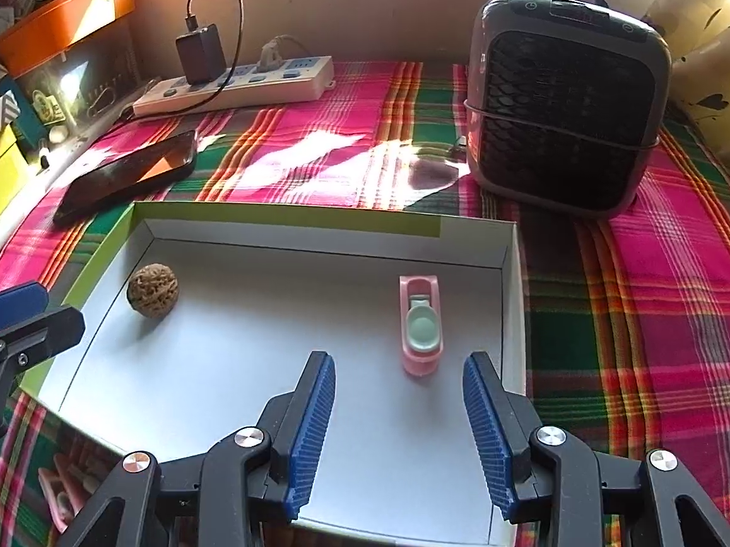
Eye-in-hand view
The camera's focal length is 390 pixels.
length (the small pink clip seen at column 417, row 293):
1.8 inches.
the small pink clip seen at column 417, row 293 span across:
0.7 inches.
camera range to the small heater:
6.8 inches.
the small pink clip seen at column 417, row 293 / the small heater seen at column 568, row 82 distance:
5.3 inches.
